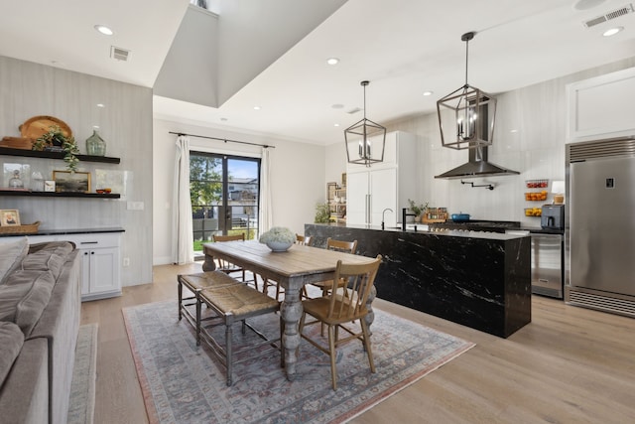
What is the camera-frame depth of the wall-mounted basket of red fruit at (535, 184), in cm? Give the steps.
Edge pixels: (525, 183), (548, 183)
Real size parallel to the image plane ~ 32.7 cm
Apparent size = 548 - 525 = 23 px
Focal length ~ 310 px
Distance = focal length * real size / apparent size = 310 * 32.7 / 23 = 440.7 cm
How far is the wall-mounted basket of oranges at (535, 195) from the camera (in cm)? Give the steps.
Edge pixels: (524, 197), (547, 195)
Real size parallel to the image plane ~ 32.5 cm
Apparent size = sqrt((547 - 524)**2 + (197 - 195)**2) = 23 px
Distance = focal length * real size / apparent size = 310 * 32.5 / 23 = 438.0 cm
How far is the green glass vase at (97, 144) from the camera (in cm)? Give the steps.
Edge pixels: (95, 129), (95, 156)
Real size parallel to the image plane ~ 33.9 cm
Apparent size = 156 - 129 = 27 px
Distance = focal length * real size / apparent size = 310 * 33.9 / 27 = 389.2 cm
